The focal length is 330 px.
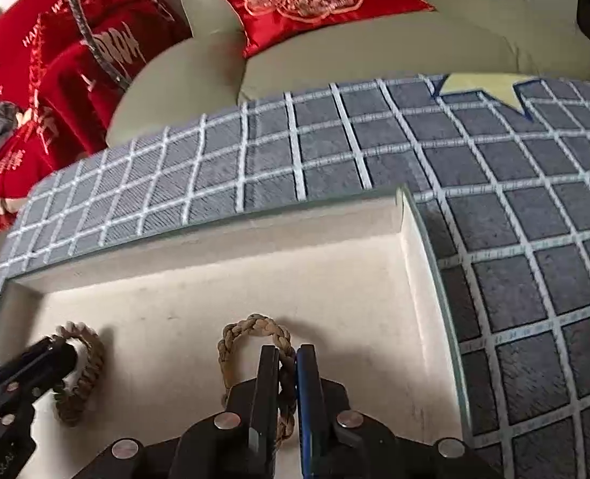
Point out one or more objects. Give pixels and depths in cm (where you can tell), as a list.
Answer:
- braided bracelet [250, 325]
- coiled bracelet [89, 369]
- tray wall [422, 250]: 12.4 cm

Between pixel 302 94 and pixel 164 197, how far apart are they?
0.467 ft

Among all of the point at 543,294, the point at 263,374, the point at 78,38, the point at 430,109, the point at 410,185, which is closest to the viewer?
the point at 263,374

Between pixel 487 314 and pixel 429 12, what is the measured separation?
2.165 ft

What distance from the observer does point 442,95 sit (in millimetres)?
227

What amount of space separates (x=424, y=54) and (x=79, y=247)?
527 millimetres

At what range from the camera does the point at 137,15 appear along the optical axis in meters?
0.844

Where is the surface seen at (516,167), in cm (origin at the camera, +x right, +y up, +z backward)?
(14.0, 5.0, -17.3)

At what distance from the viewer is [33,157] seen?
0.687 metres

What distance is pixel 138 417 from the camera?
135mm

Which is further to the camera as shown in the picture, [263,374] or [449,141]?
[449,141]

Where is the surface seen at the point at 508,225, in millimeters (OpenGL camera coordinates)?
(116, 10, -153)

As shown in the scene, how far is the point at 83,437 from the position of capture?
0.133 m

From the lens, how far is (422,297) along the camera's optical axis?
5.15 inches

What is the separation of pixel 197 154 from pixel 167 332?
0.150 meters

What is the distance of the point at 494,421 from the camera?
10.4 centimetres

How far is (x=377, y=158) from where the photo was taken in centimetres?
19.9

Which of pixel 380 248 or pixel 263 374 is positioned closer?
pixel 263 374
